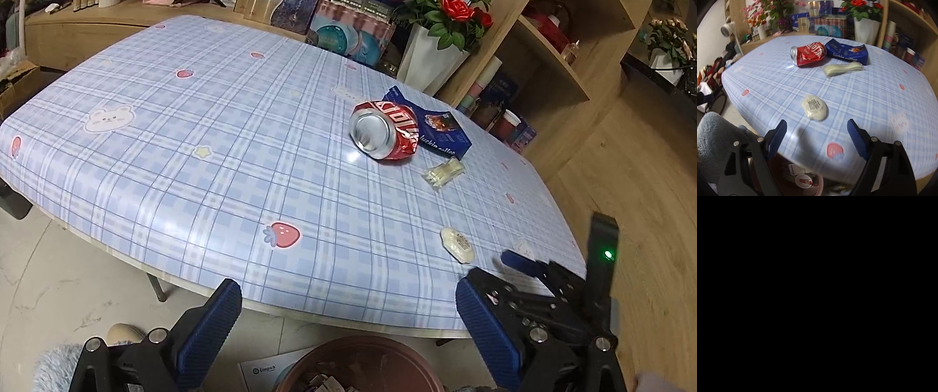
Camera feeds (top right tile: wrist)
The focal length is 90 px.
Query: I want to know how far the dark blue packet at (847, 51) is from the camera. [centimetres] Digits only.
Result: 29.8
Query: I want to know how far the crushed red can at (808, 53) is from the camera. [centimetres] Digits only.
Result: 23.8
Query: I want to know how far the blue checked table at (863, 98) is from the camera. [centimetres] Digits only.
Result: 18.0
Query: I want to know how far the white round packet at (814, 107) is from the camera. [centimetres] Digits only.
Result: 15.4
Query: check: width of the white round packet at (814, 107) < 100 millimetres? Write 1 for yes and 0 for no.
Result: 1
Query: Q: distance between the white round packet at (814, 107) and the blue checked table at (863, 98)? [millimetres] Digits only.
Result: 105
